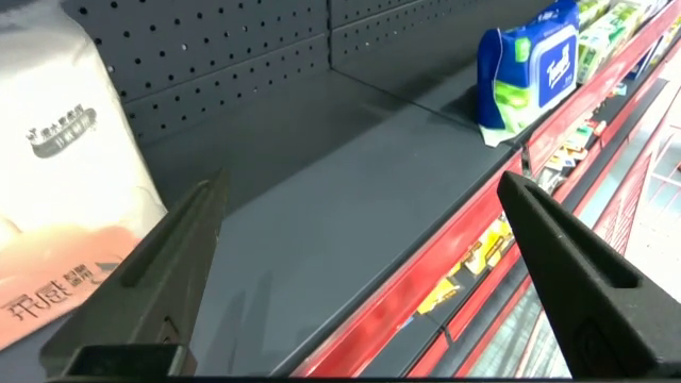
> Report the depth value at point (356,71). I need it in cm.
52.7 cm.
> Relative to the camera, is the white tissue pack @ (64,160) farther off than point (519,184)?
Yes.
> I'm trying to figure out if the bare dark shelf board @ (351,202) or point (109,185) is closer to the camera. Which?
Point (109,185).
